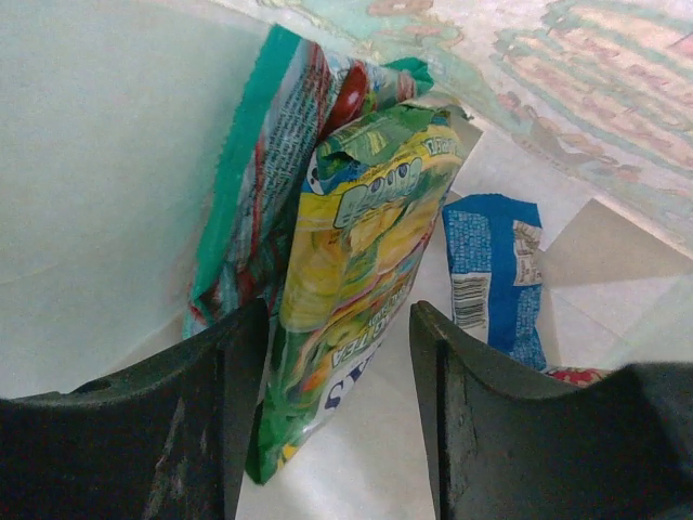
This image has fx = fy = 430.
Q1. Which is closer to where the photo was taken from, point column 495, row 117 or the teal-red packet at pixel column 255, row 195?
A) point column 495, row 117
B) the teal-red packet at pixel column 255, row 195
A1. B

Q2. From the camera, how far is point column 453, row 347?
A) 0.097 meters
B) 0.065 meters
C) 0.044 meters
A2. A

Q3. Does the blue packet at pixel column 493, row 272 lie farther from the camera than point column 205, row 265?
A) No
B) Yes
A3. B

Q4. Of point column 552, row 257 and the yellow-green snack packet at pixel column 363, row 249, which lies nearer to the camera?
A) point column 552, row 257
B) the yellow-green snack packet at pixel column 363, row 249
A4. B

Q5. What distance separates point column 519, row 208 from the camera?
A) 0.128 meters
B) 0.234 meters
A5. B

Q6. Out of point column 330, row 351 and point column 360, row 350, which is closer in?
A) point column 360, row 350
B) point column 330, row 351
A6. B

Q7. Measure how far the blue packet at pixel column 493, row 272 and the teal-red packet at pixel column 255, row 195 are from each other.
A) 0.228 meters
B) 0.351 meters
C) 0.096 meters
D) 0.148 meters
A7. D

